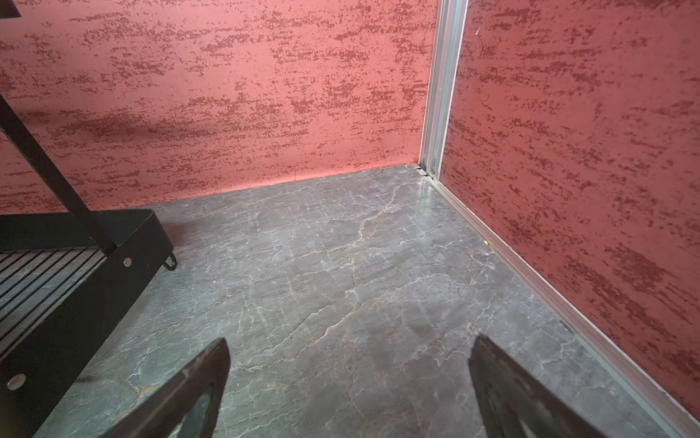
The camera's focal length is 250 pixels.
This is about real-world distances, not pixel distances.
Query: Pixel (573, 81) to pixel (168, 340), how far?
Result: Somewhere around 45.6 centimetres.
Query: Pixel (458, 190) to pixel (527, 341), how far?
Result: Somewhere around 29.6 centimetres.
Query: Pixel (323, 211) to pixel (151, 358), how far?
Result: Somewhere around 24.0 centimetres.
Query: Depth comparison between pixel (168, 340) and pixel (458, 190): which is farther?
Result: My answer is pixel (458, 190).
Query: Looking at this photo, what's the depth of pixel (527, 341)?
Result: 20.8 centimetres.
